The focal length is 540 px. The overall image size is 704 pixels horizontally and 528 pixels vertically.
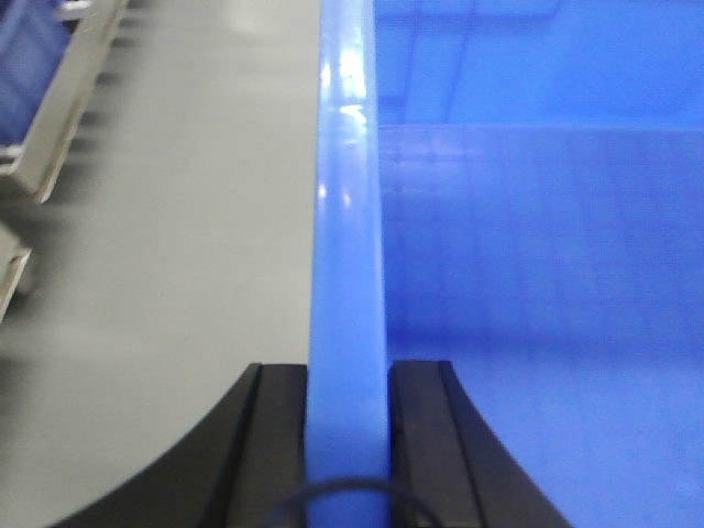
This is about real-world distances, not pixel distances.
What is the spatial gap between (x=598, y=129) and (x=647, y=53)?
0.081m

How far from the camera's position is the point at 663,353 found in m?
0.285

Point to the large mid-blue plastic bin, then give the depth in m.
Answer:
(527, 276), 0.287 m

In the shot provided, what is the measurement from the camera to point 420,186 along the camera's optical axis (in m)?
0.373

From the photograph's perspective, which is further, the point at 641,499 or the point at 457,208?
the point at 457,208

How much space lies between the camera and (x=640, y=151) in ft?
1.327

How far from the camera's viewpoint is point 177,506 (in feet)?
0.220

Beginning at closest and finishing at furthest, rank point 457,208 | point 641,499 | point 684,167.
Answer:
point 641,499
point 457,208
point 684,167

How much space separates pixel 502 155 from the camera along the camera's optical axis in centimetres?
36.3

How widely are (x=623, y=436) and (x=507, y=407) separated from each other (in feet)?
0.176

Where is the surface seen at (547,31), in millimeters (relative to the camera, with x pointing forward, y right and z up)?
(286, 108, 108)

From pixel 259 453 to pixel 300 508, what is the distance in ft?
0.036

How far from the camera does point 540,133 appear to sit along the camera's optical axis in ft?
1.172

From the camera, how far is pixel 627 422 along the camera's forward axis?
25.8 cm

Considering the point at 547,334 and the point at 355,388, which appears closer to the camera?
the point at 355,388

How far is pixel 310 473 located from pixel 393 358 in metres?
0.248

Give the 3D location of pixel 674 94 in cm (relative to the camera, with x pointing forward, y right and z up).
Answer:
(33.2, 20.3, 8.7)

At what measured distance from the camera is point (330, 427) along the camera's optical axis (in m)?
0.092
